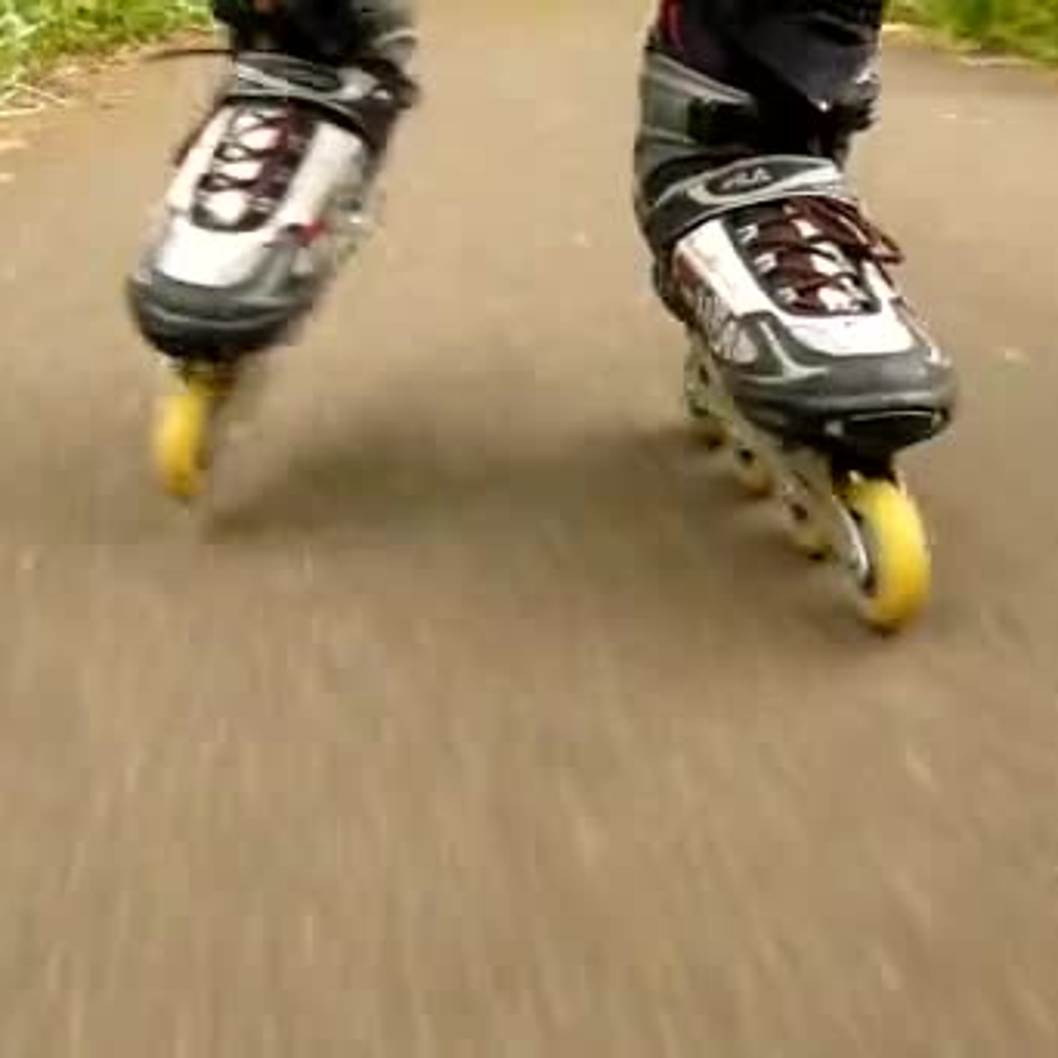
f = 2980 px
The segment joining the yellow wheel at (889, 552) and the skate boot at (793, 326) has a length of 0.13 m.
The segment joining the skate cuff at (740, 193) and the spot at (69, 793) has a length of 0.48 m.
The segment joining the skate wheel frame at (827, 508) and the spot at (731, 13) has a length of 0.28 m.
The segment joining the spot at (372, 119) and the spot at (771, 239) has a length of 0.27 m.
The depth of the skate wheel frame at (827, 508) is 1.41 m.
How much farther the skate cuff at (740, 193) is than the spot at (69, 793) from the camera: 0.24 m.
